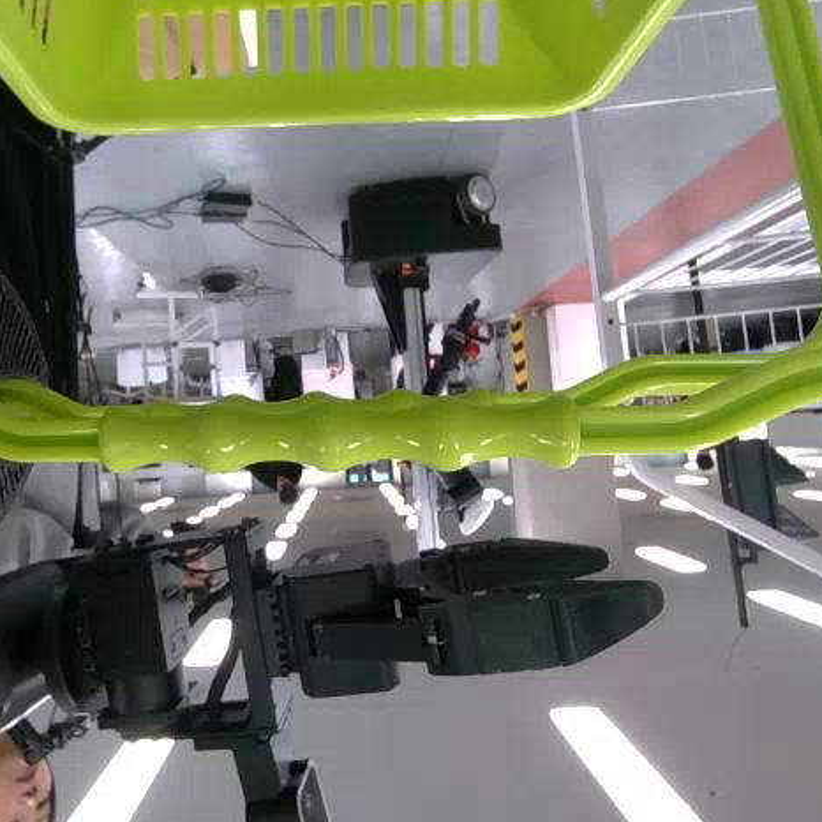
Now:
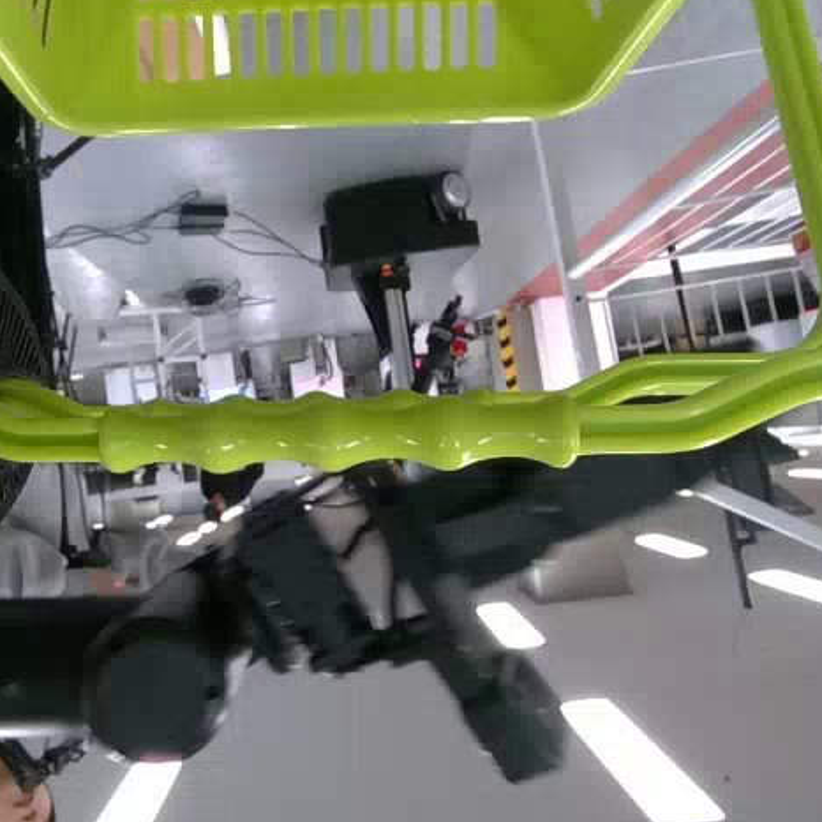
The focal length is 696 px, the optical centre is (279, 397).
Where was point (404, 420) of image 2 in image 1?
moved
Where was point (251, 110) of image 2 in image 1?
moved
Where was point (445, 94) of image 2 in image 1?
moved
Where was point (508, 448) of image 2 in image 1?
moved
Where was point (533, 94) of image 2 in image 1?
moved
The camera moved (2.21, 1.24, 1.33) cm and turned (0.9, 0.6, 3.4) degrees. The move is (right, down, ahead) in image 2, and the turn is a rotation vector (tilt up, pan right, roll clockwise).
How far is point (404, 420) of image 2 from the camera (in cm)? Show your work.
In image 1: it moved, so can't triangulate
Estimated depth ~ 13.7 cm
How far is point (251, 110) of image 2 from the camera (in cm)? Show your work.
In image 1: it moved, so can't triangulate
Estimated depth ~ 32.1 cm
